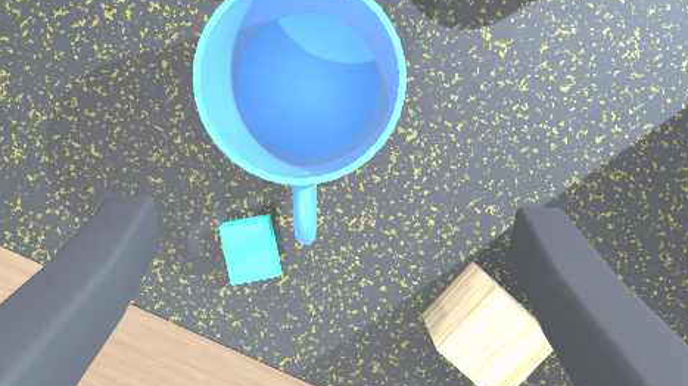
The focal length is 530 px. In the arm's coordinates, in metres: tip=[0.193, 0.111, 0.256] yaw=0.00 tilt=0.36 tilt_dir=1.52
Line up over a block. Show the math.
Block: at (249, 249)
Where the gripper would land: (330, 147)
Gap right in the picture ≈ -0.046 m
Gap up in the picture ≈ -0.061 m
Picture right, in the arm's axes = (cos(yaw), sin(yaw)) = (cos(0.00), sin(0.00)) = (1.000, 0.000)
Picture up, in the arm's axes = (-sin(yaw), cos(yaw)) = (0.000, 1.000)
Move = gap right × picture right + gap up × picture up = -0.046 × (1.000, 0.000) + (-0.061) × (0.000, 1.000) = (-0.046, -0.061) m
New position = tip + move = (0.193, 0.111) + (-0.046, -0.061) = (0.147, 0.050) m
Distance to move = √((-0.046)² + (-0.061)²) = 0.076 m
Lined up before the move (within 0.02 m)? 0.076 ≥ 0.02, so no
